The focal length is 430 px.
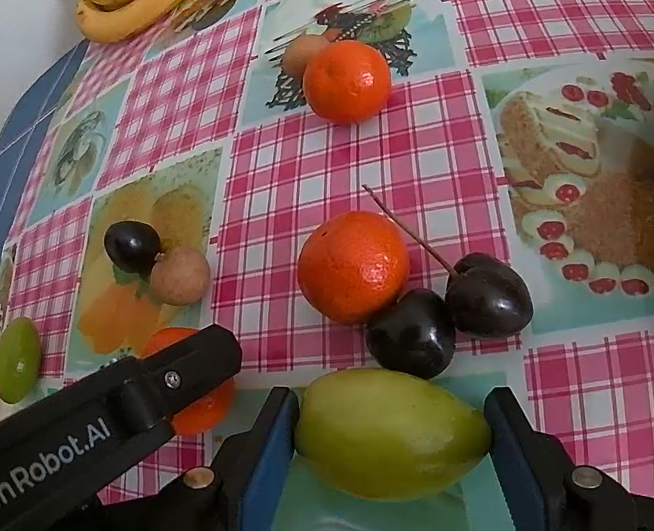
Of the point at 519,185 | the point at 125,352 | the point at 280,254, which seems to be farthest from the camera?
the point at 125,352

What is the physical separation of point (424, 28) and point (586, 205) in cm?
12.7

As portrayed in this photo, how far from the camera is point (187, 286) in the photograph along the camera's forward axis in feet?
0.552

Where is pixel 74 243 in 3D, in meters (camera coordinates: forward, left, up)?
(0.256, 0.177, 0.017)

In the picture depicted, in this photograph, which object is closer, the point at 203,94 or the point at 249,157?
the point at 249,157

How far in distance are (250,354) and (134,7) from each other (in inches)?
14.91

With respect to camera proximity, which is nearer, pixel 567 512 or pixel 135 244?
pixel 567 512

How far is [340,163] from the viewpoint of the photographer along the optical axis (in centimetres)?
17.7

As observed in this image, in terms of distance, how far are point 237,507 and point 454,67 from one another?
186mm

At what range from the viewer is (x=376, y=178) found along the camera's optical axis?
0.166 meters

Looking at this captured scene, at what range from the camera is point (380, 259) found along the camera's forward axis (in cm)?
12.3

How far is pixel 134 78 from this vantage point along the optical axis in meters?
0.305

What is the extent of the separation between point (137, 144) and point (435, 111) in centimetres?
20.0

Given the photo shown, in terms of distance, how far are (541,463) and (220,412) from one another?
0.114 metres

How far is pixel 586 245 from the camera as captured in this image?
122 millimetres

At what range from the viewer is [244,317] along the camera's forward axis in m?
0.170

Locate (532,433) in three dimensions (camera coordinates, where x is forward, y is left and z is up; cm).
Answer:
(8.2, -4.6, -3.8)

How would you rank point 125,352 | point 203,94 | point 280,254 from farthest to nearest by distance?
point 203,94, point 125,352, point 280,254

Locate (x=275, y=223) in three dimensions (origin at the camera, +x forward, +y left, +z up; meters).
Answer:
(0.180, 0.022, 0.018)

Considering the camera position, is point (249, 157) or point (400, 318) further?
point (249, 157)

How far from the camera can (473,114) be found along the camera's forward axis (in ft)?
0.518

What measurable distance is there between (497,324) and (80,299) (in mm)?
234

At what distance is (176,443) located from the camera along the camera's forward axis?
0.163 m
